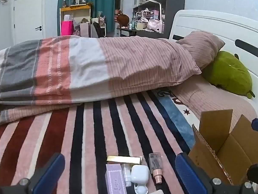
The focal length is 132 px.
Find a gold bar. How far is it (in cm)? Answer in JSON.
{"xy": [123, 159], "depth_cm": 32.8}
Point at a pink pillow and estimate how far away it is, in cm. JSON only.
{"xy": [200, 45], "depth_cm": 49.9}
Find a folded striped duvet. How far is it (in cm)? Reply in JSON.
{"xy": [82, 67], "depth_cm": 50.7}
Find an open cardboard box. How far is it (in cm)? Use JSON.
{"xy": [230, 152], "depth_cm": 27.0}
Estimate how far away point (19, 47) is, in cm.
44.6
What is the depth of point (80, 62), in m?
0.509
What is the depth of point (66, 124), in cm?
45.4
